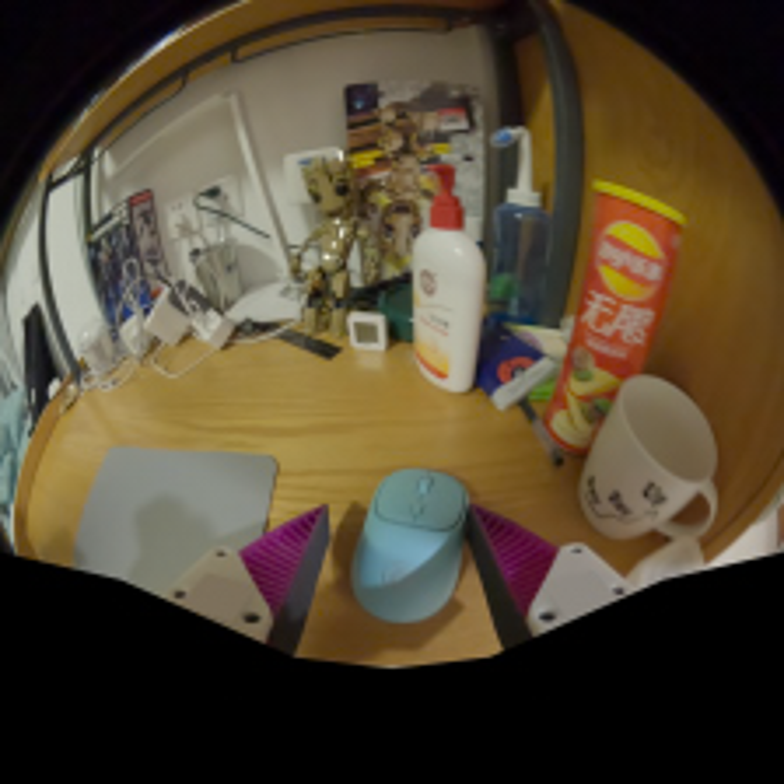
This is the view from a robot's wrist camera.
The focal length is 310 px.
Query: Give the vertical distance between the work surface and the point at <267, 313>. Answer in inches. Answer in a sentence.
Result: Measured up from the work surface, the point at <267, 313> is at 0.8 in.
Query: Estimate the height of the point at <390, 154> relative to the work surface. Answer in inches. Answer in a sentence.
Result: Relative to the work surface, the height of the point at <390, 154> is 8.9 in.
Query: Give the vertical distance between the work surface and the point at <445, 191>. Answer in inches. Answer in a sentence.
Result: Relative to the work surface, the height of the point at <445, 191> is 7.2 in.
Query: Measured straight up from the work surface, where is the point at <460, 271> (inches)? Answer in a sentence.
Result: The point at <460, 271> is 4.9 in above the work surface.
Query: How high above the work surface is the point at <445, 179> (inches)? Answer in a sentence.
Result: Relative to the work surface, the height of the point at <445, 179> is 7.6 in.
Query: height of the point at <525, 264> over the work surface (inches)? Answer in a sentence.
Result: Measured up from the work surface, the point at <525, 264> is at 3.7 in.
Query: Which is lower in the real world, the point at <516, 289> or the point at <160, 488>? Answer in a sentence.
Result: The one that's lower is the point at <160, 488>.
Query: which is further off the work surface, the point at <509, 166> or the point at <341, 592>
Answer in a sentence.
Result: Of the point at <509, 166> and the point at <341, 592>, the point at <509, 166> is higher.
